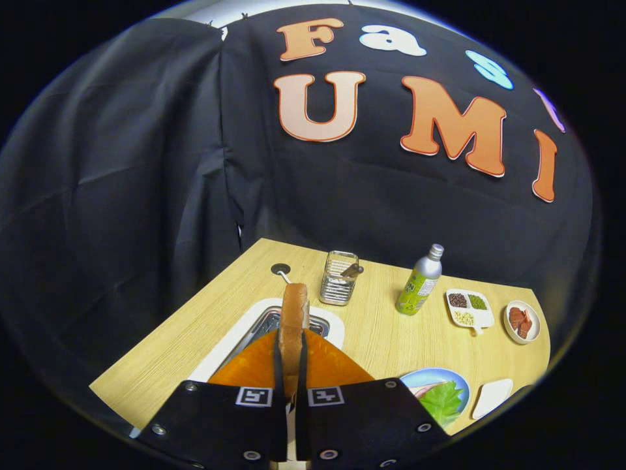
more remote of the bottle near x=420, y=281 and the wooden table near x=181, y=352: the bottle
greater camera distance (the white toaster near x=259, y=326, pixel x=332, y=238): pixel x=332, y=238
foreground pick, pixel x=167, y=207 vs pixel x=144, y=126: pixel x=144, y=126
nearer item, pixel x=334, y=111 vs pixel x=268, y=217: pixel x=334, y=111
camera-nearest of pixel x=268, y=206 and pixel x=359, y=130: pixel x=359, y=130
